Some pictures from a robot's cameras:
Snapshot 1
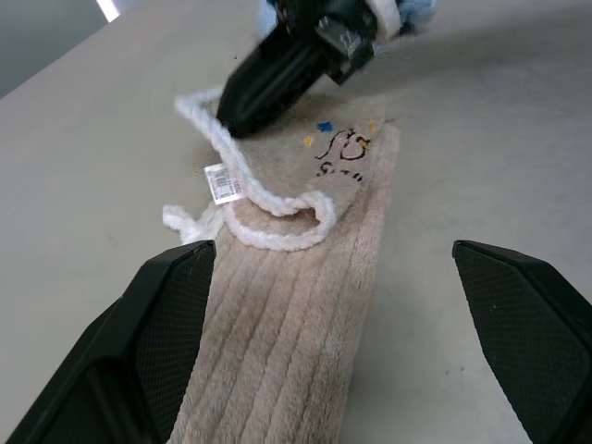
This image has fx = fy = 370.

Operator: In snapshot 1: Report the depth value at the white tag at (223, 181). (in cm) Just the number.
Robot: 22.5
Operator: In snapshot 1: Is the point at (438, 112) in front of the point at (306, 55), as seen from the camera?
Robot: No.
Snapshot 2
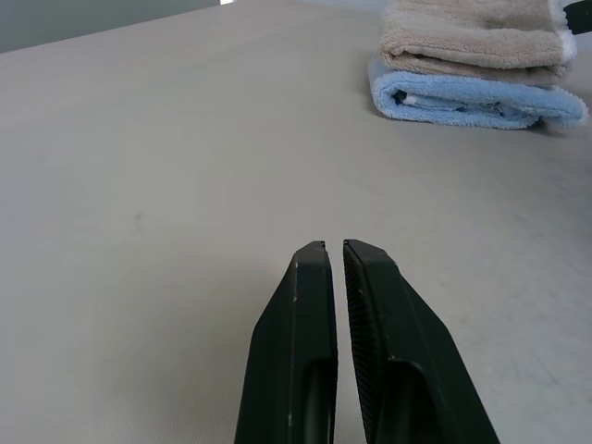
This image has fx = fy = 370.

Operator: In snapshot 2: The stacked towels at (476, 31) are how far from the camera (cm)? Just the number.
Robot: 29.3
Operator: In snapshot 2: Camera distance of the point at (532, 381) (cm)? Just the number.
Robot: 14.6
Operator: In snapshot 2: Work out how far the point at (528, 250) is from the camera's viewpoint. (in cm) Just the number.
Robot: 20.4
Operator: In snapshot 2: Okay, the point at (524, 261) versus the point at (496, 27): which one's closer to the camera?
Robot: point at (524, 261)
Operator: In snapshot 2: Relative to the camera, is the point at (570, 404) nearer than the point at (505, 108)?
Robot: Yes.
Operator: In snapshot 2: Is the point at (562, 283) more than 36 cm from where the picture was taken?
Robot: No.
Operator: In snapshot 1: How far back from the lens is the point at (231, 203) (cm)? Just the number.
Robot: 22.6
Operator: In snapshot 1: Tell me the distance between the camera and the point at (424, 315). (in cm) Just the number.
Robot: 16.9
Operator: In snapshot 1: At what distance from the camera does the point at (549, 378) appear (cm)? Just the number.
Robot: 6.6
